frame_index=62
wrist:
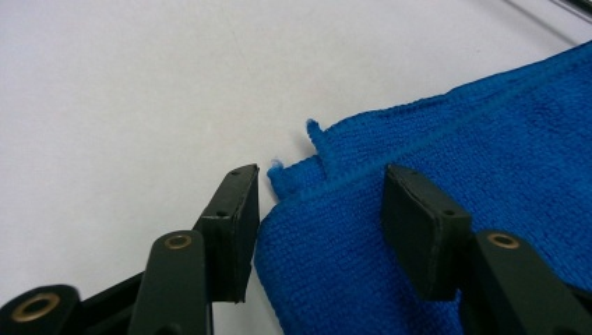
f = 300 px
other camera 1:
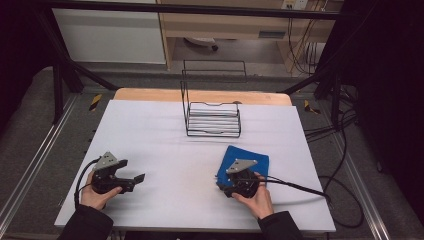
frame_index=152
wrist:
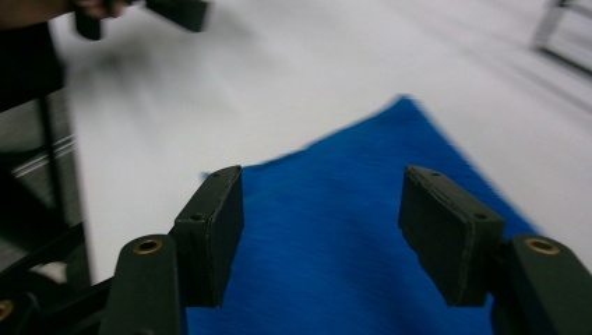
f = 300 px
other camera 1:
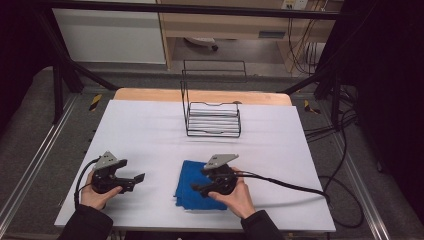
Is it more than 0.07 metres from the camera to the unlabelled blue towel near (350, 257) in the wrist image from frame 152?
Yes
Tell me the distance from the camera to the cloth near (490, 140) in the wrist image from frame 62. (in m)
0.103
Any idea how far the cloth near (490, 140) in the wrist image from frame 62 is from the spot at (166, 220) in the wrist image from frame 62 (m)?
0.122
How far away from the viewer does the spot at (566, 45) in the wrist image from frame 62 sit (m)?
0.154
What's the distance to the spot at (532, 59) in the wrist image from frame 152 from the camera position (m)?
0.211
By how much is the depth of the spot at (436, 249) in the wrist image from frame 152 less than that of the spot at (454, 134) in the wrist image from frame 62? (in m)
0.024
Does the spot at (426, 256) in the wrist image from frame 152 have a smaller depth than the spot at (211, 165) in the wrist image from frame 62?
Yes
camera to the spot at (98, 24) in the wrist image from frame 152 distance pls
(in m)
0.265
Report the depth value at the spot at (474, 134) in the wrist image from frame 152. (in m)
0.185
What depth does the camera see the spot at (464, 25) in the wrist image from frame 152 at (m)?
0.242
